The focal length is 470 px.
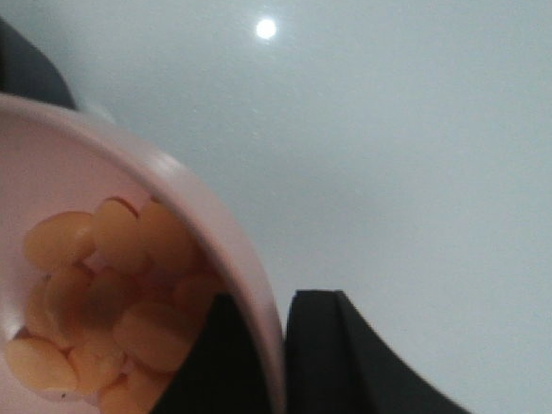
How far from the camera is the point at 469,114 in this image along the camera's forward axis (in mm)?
299

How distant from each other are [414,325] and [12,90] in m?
0.246

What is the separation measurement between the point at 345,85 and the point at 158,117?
0.411 feet

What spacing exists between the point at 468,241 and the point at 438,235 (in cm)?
1.7

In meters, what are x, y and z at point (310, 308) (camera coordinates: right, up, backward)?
(0.008, -0.024, -0.112)

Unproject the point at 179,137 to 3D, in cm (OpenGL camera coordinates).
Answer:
(-6.4, 4.6, -30.6)

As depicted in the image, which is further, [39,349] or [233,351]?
[39,349]

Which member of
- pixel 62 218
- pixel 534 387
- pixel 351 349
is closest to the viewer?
pixel 351 349

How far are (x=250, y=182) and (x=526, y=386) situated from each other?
0.650ft

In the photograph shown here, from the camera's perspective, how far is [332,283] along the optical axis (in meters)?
0.274

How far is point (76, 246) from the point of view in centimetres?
15.1

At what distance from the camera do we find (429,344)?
0.267m

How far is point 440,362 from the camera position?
266 millimetres

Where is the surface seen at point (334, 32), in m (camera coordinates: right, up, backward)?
(0.039, 0.117, -0.313)

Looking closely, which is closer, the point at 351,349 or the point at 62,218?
the point at 351,349

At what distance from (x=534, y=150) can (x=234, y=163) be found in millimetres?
187

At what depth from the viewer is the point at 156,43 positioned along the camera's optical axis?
12.53 inches

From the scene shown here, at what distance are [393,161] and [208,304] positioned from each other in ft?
0.620

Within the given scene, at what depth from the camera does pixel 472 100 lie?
301mm

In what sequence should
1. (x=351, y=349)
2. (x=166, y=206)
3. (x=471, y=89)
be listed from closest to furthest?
(x=351, y=349) → (x=166, y=206) → (x=471, y=89)

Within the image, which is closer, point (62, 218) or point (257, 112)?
point (62, 218)

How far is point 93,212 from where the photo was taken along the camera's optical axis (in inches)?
5.93

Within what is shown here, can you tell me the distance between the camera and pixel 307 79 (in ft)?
1.012
